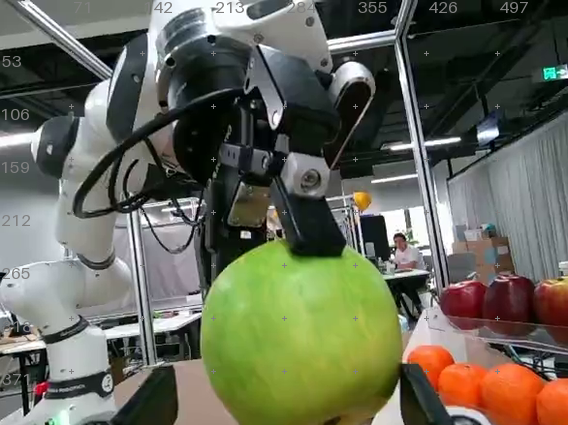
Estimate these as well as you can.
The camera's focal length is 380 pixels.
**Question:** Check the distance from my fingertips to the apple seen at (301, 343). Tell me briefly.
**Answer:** roughly 4.1 cm

